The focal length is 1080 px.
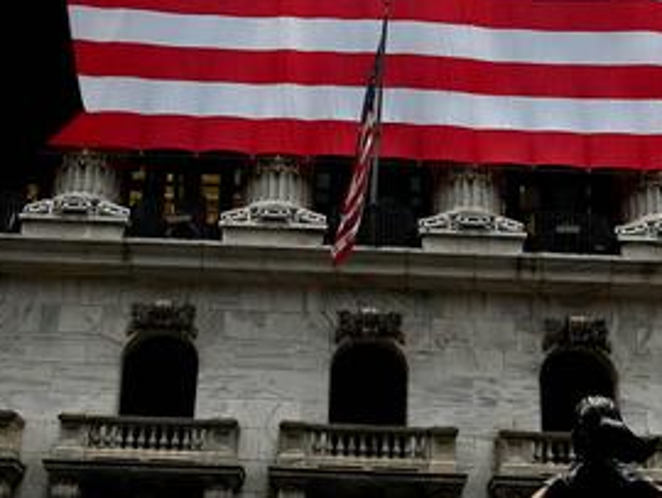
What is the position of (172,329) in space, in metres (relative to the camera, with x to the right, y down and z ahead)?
(-3.33, 1.70, 22.47)

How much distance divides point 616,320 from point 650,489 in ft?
56.7

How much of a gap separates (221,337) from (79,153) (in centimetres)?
547

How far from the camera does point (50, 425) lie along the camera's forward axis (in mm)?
21516

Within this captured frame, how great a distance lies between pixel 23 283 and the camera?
892 inches

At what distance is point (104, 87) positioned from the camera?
2250 cm

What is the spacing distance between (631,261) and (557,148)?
9.24ft

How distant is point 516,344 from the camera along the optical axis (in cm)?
2312

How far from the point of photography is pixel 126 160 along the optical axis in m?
25.2

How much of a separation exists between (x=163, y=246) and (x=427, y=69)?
682cm

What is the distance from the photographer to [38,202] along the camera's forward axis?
23.6 meters

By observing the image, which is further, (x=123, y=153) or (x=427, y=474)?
(x=123, y=153)

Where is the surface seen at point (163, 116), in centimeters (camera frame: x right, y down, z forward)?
(-355, -279, 2260)

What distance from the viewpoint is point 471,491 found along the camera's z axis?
21474 millimetres

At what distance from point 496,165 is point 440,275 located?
314 centimetres

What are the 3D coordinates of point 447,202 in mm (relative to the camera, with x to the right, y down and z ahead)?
(2599, -1052, 24872)

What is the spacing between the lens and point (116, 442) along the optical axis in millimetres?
20656

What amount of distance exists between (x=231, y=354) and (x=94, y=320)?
301 centimetres

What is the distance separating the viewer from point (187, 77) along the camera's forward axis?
2286cm
